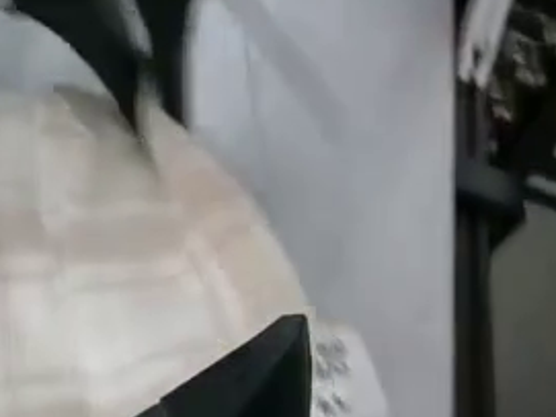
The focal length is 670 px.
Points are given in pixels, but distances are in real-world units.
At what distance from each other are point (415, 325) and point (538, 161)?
14.25 inches

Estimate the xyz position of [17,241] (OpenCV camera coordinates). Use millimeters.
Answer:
(-97, 13, 270)

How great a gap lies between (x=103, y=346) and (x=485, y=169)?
8.47 inches

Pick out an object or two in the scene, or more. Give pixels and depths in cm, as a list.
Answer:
- small white tag [335, 387]: 26.2 cm

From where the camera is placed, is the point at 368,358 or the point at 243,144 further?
the point at 243,144

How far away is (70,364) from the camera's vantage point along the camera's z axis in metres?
0.24

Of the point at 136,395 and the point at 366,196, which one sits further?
the point at 366,196

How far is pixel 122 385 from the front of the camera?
9.61 inches

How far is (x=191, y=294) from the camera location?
27.3 centimetres

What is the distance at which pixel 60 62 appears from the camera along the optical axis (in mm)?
331

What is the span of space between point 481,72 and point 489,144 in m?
0.06

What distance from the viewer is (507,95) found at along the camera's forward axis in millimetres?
564

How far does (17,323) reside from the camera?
0.25 metres

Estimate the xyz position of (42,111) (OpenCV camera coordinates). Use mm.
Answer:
(-100, -41, 311)

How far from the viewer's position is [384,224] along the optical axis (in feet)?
1.05

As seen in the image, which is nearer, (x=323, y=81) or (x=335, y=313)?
(x=335, y=313)

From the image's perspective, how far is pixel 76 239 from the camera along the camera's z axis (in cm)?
27.7

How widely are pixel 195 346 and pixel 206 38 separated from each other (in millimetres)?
179
